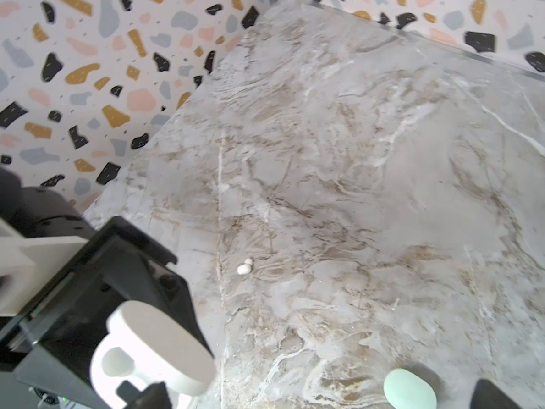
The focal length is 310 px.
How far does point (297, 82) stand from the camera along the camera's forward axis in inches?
25.10

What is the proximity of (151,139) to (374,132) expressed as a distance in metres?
0.50

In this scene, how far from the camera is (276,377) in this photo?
412 mm

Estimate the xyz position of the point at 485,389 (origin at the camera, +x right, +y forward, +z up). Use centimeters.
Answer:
(6.0, 7.6, -4.9)

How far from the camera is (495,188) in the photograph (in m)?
0.39

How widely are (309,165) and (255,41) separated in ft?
1.23

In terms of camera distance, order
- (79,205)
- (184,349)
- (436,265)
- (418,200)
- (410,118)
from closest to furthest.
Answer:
1. (184,349)
2. (436,265)
3. (418,200)
4. (410,118)
5. (79,205)

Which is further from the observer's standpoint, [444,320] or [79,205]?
[79,205]

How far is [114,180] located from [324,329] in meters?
0.56

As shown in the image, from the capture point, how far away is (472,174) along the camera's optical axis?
412 mm

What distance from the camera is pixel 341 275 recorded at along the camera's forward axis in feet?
1.42

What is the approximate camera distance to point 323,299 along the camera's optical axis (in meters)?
0.43

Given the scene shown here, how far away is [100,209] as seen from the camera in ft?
2.34

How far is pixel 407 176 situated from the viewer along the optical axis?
0.45 meters

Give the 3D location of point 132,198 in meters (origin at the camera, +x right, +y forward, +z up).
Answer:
(-0.280, 0.688, 0.009)

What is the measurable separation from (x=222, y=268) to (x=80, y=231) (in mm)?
291

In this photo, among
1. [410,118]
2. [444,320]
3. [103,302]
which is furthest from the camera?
[410,118]

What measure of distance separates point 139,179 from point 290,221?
0.37 m

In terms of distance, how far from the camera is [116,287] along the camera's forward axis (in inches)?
7.74

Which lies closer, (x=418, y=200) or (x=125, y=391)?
(x=125, y=391)

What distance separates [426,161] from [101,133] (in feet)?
2.24

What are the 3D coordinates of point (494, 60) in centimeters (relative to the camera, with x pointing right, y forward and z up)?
(38.7, 49.3, 23.5)
